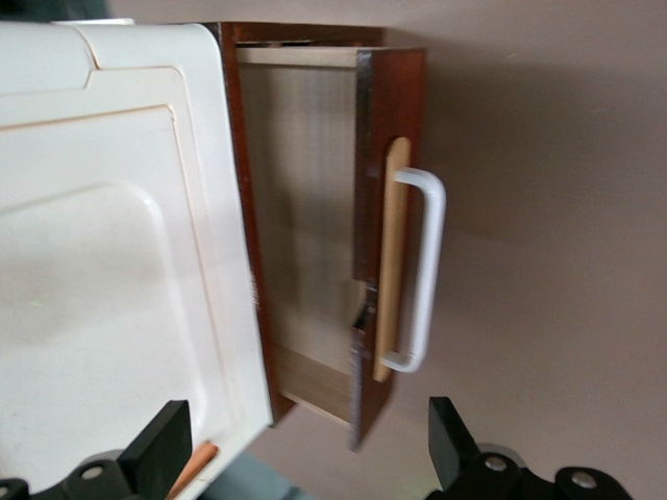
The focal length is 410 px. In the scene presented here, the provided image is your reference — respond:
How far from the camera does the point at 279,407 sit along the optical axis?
1.315ft

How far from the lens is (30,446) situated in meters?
0.21

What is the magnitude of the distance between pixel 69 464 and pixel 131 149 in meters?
0.18

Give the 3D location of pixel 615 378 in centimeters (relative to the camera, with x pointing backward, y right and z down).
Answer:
(-40.4, 28.1, 12.4)

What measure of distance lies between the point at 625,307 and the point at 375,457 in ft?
1.60

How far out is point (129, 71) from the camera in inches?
7.93

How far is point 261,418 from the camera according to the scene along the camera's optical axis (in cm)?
37.9

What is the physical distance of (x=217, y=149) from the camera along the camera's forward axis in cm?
25.9

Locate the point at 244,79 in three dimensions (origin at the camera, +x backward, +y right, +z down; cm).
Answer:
(-26.5, -6.1, -11.6)

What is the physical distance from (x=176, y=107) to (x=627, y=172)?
0.34m

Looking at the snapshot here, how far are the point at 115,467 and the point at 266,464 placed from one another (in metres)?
0.98

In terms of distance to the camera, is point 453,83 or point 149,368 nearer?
point 149,368

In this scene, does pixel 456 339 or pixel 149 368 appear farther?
pixel 456 339

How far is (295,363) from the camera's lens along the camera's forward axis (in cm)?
44.0

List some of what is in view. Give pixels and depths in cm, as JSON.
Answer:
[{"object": "white moulded panel", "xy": [105, 260], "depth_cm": 21.8}, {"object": "pale wood strip", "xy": [391, 260], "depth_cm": 29.9}]

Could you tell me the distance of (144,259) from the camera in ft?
0.78

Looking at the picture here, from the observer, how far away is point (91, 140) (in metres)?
0.20

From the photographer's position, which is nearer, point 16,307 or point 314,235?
point 16,307
